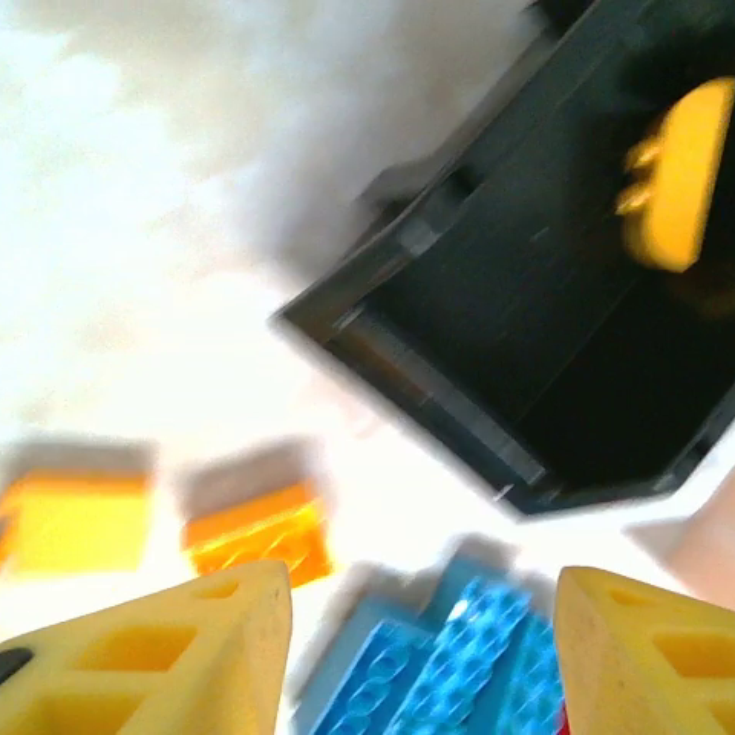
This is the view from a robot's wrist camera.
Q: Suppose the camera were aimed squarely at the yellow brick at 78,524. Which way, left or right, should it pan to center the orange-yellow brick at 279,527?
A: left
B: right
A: B
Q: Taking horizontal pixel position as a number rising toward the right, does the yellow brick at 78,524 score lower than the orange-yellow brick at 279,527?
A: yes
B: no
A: A
